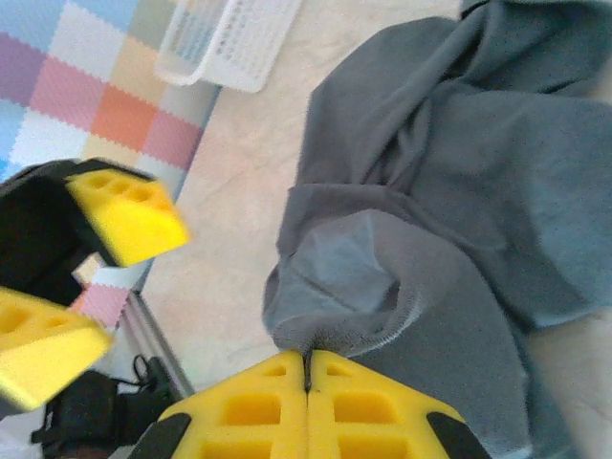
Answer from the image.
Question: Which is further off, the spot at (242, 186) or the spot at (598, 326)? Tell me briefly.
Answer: The spot at (242, 186) is the more distant one.

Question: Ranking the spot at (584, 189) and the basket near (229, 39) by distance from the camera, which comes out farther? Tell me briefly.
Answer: Farther: the basket near (229, 39)

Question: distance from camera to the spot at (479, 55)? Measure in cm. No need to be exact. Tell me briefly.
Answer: The spot at (479, 55) sits about 24 cm away.

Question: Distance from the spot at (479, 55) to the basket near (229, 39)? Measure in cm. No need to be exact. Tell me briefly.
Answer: It's about 33 cm.

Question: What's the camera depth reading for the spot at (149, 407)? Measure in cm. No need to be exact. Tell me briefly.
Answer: Its depth is about 46 cm.

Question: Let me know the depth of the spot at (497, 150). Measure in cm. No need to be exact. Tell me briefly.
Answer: Maybe 23 cm.

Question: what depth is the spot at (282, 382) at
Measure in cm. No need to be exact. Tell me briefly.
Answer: I'd say 7 cm.

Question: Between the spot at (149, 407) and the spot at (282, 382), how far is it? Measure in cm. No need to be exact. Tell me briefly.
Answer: roughly 46 cm

